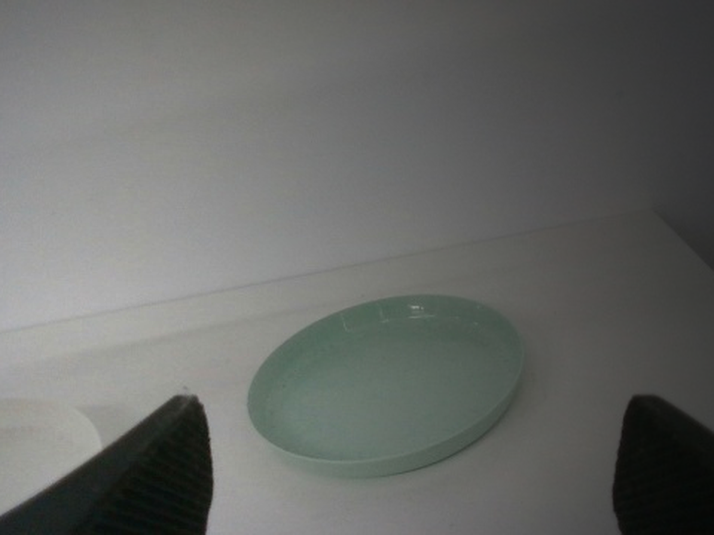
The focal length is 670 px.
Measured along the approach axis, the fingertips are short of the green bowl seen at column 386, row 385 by 11.7 inches.
